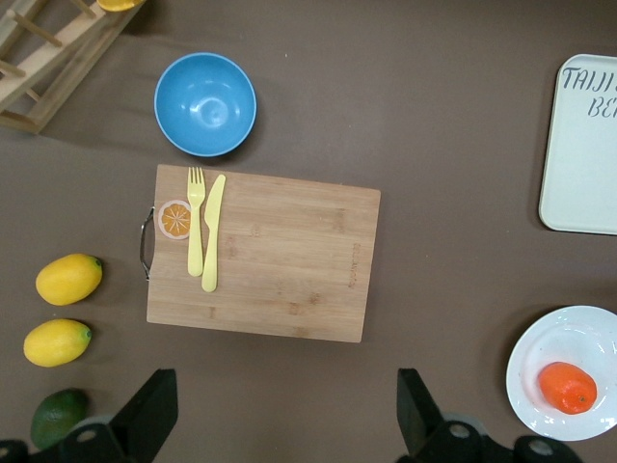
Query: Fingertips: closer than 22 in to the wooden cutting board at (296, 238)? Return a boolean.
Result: true
